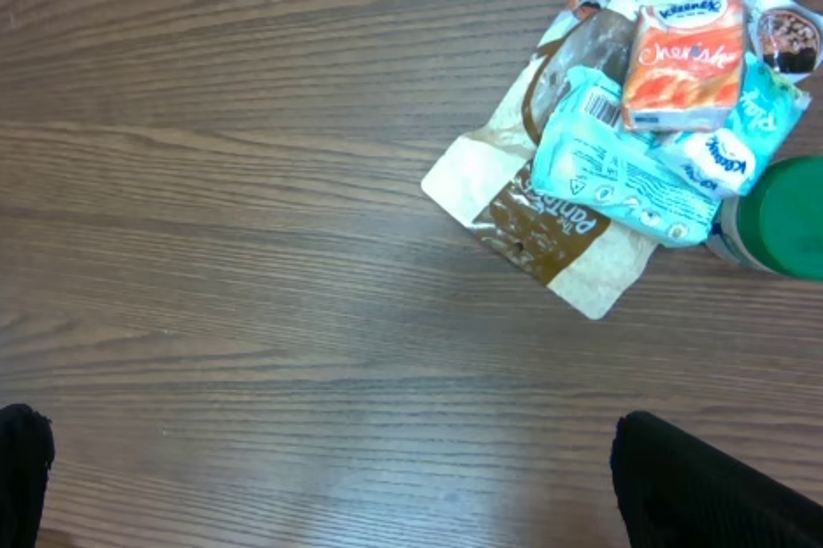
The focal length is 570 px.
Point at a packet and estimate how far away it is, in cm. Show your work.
Location: (720, 160)
Endpoints: (691, 183), (775, 72)
Size in pixels = sqrt((775 - 691)^2 + (183 - 72)^2) = 139 px
True size ≈ 7.7 cm
Depth = focal length * true size / size in pixels = 570 * 7.7 / 139 = 31.6 cm
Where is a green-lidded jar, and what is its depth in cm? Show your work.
Location: (813, 229)
Endpoints: (806, 157), (806, 278)
Size in pixels = 278 - 157 = 121 px
True size ≈ 6.2 cm
Depth = focal length * true size / size in pixels = 570 * 6.2 / 121 = 29.2 cm
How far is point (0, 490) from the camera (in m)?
0.082
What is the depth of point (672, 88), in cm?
29.9
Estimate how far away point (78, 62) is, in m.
0.463
